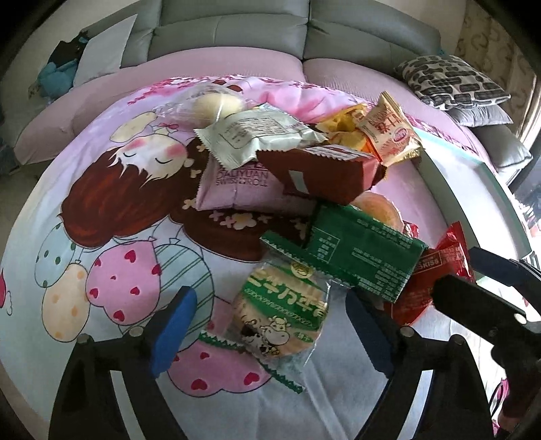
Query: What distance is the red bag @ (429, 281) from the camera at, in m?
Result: The depth is 0.099 m.
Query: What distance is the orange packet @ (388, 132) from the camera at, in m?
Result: The depth is 0.138 m.
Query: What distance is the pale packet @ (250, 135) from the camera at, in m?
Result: The depth is 0.126 m.
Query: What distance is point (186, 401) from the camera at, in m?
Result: The depth is 0.080 m.
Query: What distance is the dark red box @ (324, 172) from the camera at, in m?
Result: The depth is 0.100 m.
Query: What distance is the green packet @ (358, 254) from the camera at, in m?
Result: The depth is 0.113 m.
